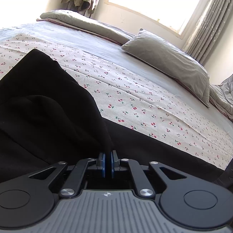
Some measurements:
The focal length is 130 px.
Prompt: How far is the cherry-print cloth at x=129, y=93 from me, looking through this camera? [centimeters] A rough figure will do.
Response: It's roughly 36 cm from the lens.

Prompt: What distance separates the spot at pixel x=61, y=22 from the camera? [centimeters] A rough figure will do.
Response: 76 cm, roughly.

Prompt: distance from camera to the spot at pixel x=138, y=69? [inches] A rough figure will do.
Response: The depth is 22 in.

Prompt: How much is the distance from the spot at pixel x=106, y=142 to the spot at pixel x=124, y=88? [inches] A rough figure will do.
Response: Around 9 in, point to point.

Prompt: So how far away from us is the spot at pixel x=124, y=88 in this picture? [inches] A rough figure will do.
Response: 14 in or so.

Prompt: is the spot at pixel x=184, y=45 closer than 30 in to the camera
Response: no

